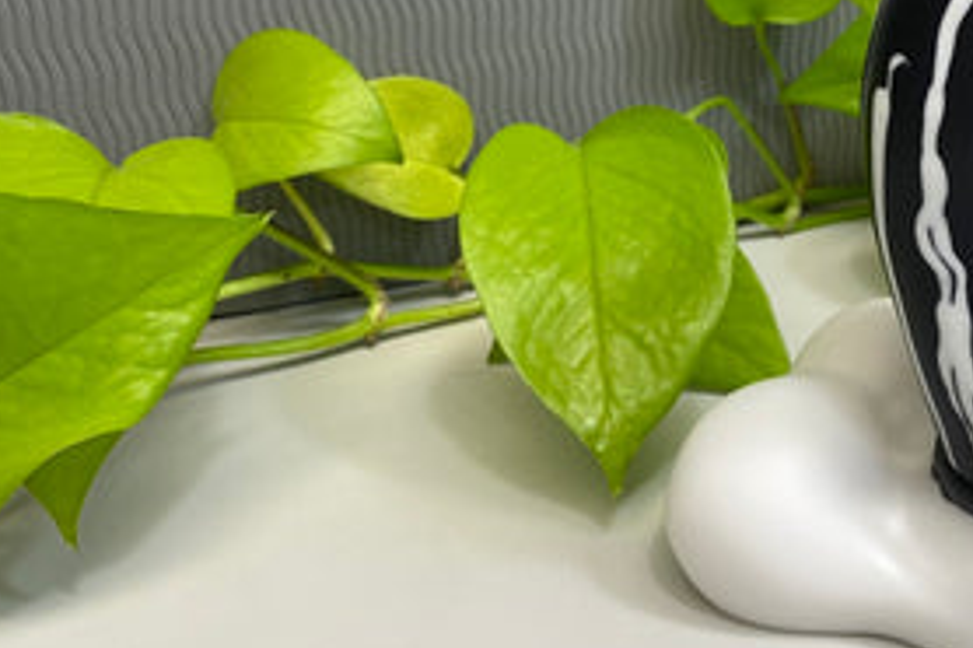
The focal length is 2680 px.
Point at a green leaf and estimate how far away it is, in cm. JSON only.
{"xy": [603, 267], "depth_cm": 59.0}
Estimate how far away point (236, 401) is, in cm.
66.7
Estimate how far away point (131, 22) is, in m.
0.681
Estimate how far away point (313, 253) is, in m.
0.693
